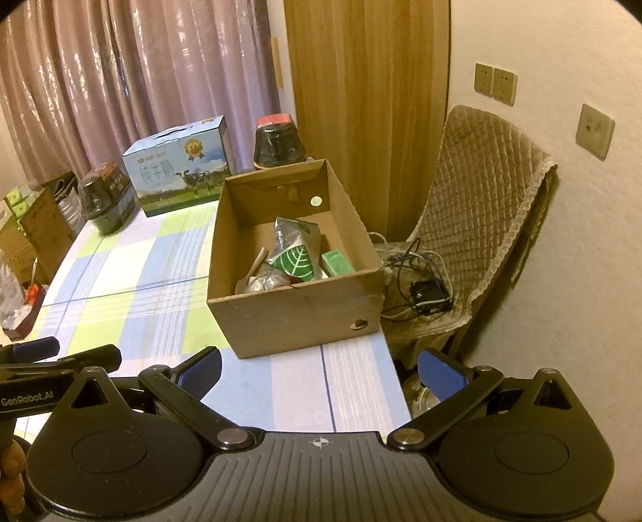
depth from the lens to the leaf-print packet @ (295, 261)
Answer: 44.7 centimetres.
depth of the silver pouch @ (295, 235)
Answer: 48.2 centimetres.
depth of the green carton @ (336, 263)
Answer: 47.2 centimetres.
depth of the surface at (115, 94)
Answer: 114.2 centimetres.
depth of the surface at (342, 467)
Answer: 4.9 centimetres.
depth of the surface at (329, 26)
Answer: 61.4 centimetres.
